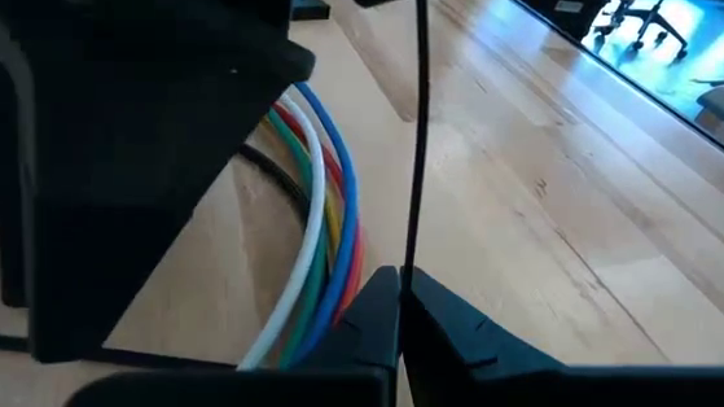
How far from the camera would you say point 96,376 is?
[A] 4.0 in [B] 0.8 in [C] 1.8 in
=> [A]
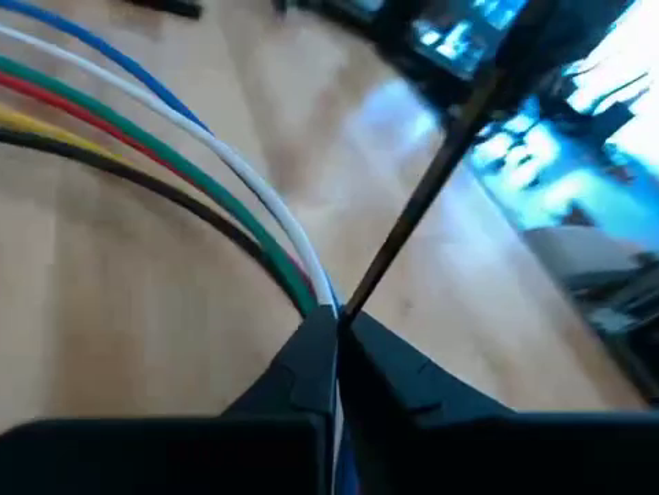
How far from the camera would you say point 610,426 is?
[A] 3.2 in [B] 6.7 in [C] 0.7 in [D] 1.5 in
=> [D]
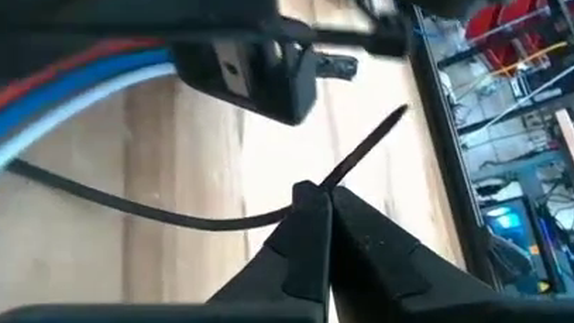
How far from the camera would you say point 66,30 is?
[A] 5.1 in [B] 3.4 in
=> [B]
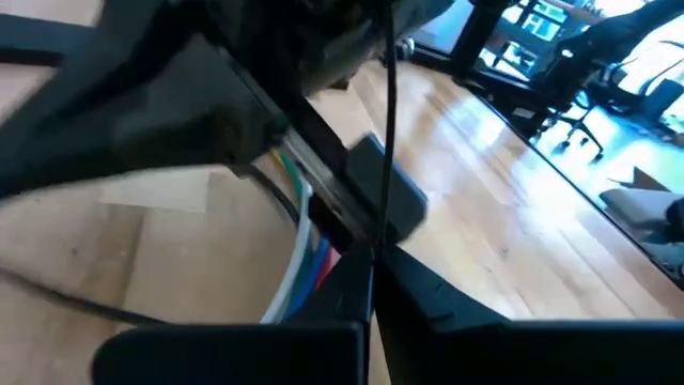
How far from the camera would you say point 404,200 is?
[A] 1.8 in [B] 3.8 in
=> [B]
